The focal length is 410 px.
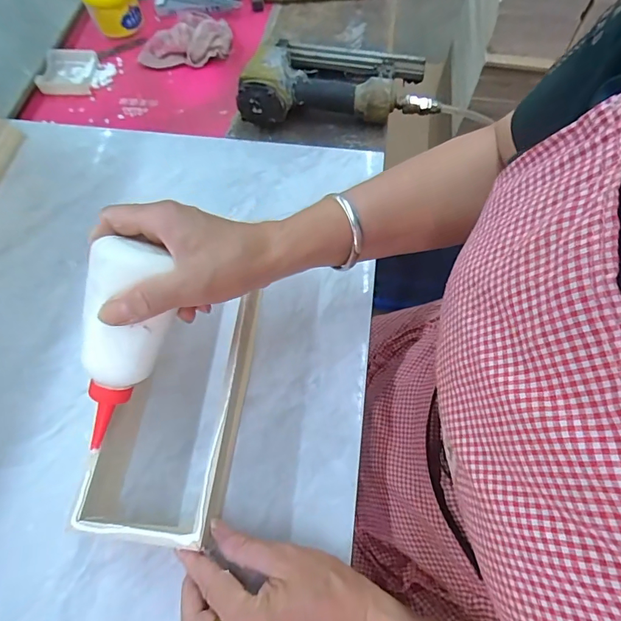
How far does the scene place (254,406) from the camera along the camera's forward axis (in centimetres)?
38.3

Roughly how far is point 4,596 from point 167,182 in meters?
0.43

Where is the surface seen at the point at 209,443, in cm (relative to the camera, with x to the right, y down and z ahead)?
(-9.1, 11.9, 37.0)

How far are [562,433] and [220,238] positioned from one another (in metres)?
0.22

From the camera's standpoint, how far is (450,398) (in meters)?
0.22

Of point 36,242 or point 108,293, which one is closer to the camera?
point 108,293

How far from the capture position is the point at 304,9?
0.68 m

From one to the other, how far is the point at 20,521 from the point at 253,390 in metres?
0.22

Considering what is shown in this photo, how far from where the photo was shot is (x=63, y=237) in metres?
0.47

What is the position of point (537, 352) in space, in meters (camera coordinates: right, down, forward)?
(0.093, 0.017, 0.168)

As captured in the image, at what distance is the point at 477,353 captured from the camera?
0.20 metres

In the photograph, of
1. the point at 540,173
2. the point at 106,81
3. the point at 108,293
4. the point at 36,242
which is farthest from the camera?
the point at 106,81

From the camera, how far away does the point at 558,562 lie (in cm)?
15.1

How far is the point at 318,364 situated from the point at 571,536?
10.57 inches

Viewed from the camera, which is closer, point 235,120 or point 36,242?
point 36,242

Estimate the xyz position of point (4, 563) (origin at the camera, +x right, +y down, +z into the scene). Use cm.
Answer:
(-24.7, 20.4, 33.2)

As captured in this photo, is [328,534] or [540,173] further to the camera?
[328,534]

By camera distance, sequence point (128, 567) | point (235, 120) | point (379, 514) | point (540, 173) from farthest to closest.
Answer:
point (235, 120) → point (379, 514) → point (128, 567) → point (540, 173)

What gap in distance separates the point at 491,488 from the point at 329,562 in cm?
16.4

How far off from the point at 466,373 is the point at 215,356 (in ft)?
0.85

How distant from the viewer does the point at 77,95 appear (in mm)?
601

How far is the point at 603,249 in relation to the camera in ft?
0.48

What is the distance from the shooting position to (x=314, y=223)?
298mm
